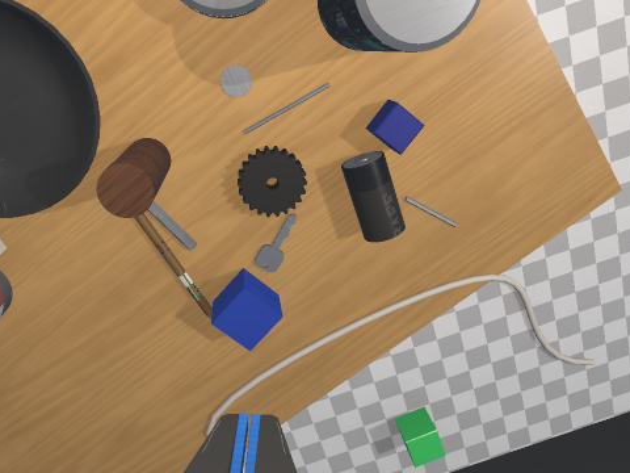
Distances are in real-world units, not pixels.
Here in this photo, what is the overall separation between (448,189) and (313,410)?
0.23 m

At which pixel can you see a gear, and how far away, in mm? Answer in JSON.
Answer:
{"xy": [268, 170], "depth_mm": 381}

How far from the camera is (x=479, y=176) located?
0.42 metres

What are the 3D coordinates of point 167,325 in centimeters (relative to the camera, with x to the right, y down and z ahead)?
(-12.2, 7.3, 42.8)

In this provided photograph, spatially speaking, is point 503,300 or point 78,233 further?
point 503,300

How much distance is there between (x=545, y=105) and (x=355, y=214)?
0.17 metres

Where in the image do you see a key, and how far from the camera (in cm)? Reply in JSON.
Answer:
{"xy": [273, 250], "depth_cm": 41.6}

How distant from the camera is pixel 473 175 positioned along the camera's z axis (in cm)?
42.4

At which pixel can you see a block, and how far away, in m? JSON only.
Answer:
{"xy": [246, 310], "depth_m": 0.392}

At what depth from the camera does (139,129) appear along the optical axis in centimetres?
37.3

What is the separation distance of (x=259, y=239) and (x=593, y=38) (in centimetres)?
29.4

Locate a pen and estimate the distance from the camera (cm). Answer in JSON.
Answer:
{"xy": [175, 264], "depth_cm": 40.4}

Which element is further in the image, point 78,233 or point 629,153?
point 629,153

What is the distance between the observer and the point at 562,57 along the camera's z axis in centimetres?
40.3

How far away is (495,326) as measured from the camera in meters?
0.48

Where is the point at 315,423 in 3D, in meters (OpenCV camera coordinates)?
(0.000, 0.173, 0.484)

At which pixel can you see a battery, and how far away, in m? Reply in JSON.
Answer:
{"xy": [373, 196], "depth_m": 0.382}

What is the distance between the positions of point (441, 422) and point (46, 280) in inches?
14.72

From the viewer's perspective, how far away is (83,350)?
1.393 ft

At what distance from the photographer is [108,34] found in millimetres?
349

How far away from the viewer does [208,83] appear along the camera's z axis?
1.213ft

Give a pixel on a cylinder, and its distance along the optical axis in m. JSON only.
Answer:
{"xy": [134, 178], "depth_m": 0.296}
